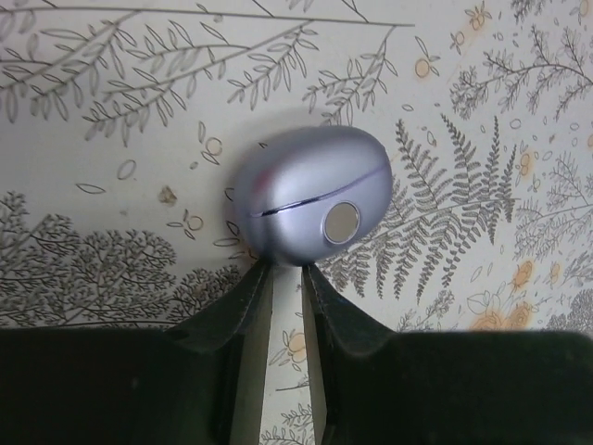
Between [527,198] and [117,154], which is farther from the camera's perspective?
[527,198]

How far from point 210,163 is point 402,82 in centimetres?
9.5

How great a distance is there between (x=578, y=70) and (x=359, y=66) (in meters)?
0.17

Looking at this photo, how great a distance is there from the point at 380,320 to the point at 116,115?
6.16 inches

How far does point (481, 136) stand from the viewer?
19.7 centimetres

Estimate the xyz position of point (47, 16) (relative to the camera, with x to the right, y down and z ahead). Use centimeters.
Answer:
(-6.7, -5.8, 9.9)

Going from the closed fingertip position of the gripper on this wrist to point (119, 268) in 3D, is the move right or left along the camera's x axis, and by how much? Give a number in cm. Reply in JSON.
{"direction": "left", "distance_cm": 5.7}

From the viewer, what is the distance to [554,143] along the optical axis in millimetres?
233

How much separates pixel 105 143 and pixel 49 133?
15mm

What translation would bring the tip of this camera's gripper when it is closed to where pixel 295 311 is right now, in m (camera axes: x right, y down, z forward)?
(0.004, 0.021, 0.016)

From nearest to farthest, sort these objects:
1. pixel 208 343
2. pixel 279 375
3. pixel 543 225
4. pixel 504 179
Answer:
1. pixel 208 343
2. pixel 279 375
3. pixel 504 179
4. pixel 543 225

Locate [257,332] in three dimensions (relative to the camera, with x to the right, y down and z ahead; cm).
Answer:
(-0.8, 2.6, 8.9)

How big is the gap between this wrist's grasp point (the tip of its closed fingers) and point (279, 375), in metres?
0.06

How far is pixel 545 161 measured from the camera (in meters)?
0.23

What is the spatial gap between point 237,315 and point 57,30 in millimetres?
94

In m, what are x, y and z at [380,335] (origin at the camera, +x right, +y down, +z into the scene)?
(0.020, 0.023, 0.078)

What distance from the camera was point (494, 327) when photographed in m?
0.25

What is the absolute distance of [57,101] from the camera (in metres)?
0.10

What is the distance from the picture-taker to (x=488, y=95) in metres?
0.19

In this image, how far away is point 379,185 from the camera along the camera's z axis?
137 millimetres

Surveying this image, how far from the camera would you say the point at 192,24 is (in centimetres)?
11.7

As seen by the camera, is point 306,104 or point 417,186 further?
point 417,186

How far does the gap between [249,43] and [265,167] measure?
45mm

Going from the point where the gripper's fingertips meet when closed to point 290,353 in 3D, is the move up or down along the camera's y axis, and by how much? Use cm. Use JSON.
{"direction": "down", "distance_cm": 4.2}

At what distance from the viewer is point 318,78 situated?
0.467ft

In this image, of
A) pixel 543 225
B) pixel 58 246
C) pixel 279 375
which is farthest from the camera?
pixel 543 225

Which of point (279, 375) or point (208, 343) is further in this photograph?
point (279, 375)
